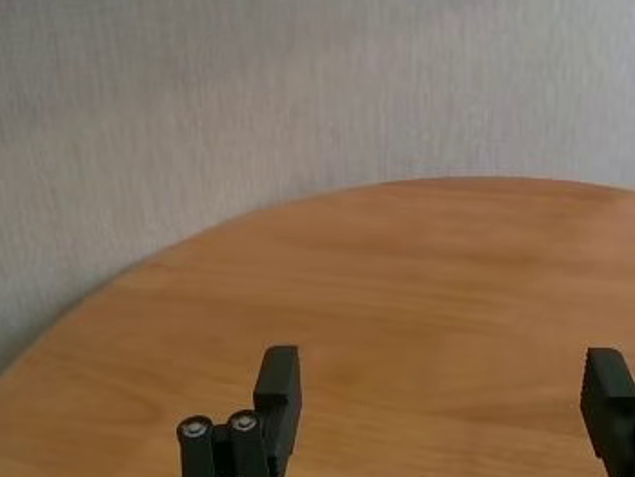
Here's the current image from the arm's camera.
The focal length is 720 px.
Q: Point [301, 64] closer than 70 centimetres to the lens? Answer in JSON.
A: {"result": true}
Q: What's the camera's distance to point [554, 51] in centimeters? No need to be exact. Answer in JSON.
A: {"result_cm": 87}
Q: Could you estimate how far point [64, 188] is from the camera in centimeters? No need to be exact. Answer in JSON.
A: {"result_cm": 49}
